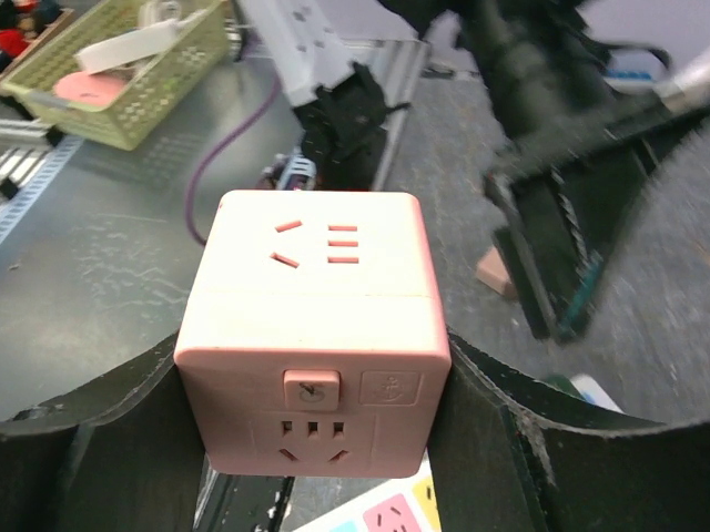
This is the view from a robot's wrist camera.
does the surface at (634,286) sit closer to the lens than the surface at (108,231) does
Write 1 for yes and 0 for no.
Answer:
1
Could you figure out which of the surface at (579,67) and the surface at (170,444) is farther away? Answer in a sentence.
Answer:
The surface at (579,67), it's more distant.
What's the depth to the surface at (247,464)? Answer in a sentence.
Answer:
The camera is 12.4 centimeters from the surface at (247,464).
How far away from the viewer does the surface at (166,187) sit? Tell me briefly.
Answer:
61.7 centimeters from the camera.
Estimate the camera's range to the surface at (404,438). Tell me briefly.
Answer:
Roughly 11.8 centimeters from the viewpoint.
